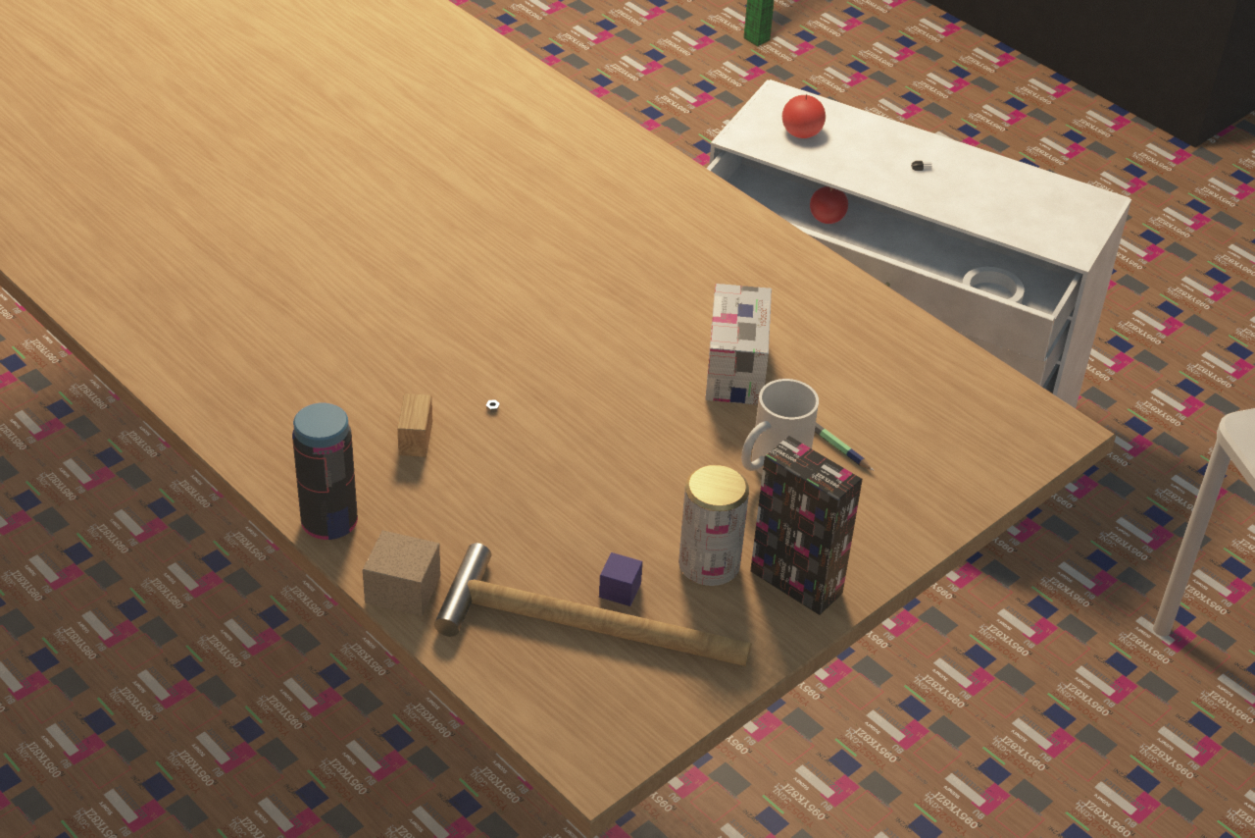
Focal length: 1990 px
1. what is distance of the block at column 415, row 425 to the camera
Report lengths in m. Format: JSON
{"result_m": 2.20}
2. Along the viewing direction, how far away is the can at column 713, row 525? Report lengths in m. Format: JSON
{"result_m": 2.03}
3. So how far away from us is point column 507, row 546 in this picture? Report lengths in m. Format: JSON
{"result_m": 2.13}
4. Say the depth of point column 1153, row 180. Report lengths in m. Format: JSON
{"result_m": 4.17}
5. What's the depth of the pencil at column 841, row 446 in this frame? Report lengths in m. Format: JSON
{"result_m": 2.26}
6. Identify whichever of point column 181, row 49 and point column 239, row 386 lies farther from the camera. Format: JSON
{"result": "point column 181, row 49"}
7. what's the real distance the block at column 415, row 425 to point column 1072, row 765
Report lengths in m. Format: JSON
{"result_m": 1.34}
